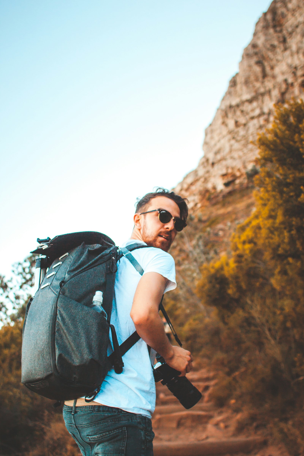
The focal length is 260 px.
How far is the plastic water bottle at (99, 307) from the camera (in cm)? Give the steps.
Opposite edges: (101, 291), (106, 319)
Physical span ≈ 12.0 cm
Span in the image = sqrt((106 - 101)^2 + (319 - 291)^2) = 28 px
Distance = focal length * physical span / span in the image = 260 * 12.0 / 28 = 111.4 cm
